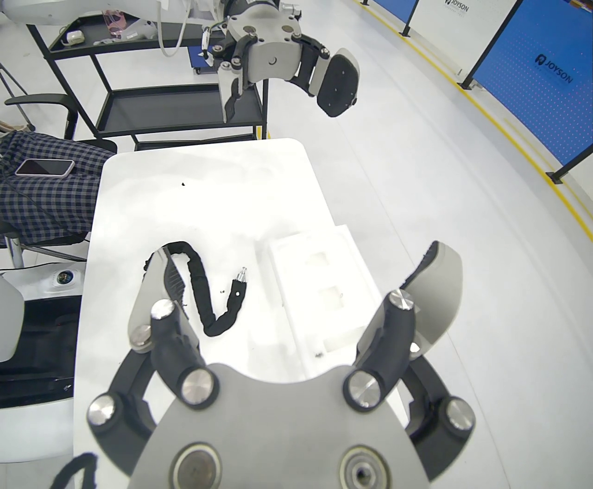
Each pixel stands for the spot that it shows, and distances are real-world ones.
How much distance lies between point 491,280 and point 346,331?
1455mm

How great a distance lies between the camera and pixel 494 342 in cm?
110.9

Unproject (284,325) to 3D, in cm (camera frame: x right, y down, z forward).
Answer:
(-1.1, 18.9, 46.4)

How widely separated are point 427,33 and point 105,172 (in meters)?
4.493

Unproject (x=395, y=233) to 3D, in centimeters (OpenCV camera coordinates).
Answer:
(68.7, -2.0, 140.0)

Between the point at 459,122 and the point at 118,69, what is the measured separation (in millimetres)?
3491

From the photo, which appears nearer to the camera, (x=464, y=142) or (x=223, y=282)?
(x=223, y=282)

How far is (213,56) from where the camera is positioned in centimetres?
21.3

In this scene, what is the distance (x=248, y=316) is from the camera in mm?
463

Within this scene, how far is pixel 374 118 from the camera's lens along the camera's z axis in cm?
203.5

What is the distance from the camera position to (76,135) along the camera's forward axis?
1.479 metres

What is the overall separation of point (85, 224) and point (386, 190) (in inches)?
65.33

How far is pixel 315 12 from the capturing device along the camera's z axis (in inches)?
135.59

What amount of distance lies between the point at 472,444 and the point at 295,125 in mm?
2249

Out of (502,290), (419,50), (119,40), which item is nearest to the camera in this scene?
(119,40)

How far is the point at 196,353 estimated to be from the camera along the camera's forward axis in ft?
0.233

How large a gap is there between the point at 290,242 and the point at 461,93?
355.7 cm

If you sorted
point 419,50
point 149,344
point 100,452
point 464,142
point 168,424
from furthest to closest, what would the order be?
point 419,50, point 464,142, point 100,452, point 149,344, point 168,424

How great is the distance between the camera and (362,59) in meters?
2.677

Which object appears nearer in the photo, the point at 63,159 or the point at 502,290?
the point at 63,159

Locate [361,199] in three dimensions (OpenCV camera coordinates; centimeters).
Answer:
(49.6, -25.5, 150.8)

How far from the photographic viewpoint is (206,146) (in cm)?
67.8

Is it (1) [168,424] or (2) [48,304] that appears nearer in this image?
(1) [168,424]
